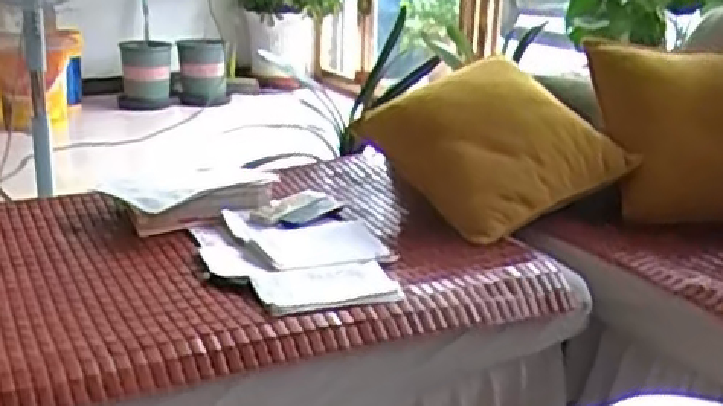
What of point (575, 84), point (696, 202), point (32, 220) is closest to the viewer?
point (32, 220)

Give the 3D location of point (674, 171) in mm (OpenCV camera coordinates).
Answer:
(562, -56, 1573)

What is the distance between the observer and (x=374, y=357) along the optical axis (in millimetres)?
1139

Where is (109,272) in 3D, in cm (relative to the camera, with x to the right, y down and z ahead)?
(-36.9, 10.1, 125.2)

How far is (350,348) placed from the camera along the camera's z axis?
3.710 ft

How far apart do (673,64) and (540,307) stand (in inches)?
24.78

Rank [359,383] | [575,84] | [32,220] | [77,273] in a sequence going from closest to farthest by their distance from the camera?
[359,383]
[77,273]
[32,220]
[575,84]

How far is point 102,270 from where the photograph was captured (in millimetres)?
1262

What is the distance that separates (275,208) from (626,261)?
593 mm

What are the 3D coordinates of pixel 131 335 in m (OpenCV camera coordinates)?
(-0.281, 0.162, 1.052)

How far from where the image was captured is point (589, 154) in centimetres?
151.5

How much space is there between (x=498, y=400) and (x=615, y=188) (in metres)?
0.487

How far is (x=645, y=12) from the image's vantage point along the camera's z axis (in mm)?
2425

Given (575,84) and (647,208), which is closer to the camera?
(647,208)

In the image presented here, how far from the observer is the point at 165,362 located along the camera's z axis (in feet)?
3.352

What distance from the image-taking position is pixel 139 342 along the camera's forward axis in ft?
3.419

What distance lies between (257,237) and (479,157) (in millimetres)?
397

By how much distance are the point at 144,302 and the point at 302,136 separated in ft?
3.365

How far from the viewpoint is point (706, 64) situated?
161.5 cm

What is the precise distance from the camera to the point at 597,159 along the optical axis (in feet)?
4.973

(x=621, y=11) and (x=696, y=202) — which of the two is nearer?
(x=696, y=202)

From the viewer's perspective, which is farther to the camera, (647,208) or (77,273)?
(647,208)

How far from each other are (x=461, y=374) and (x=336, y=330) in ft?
0.701
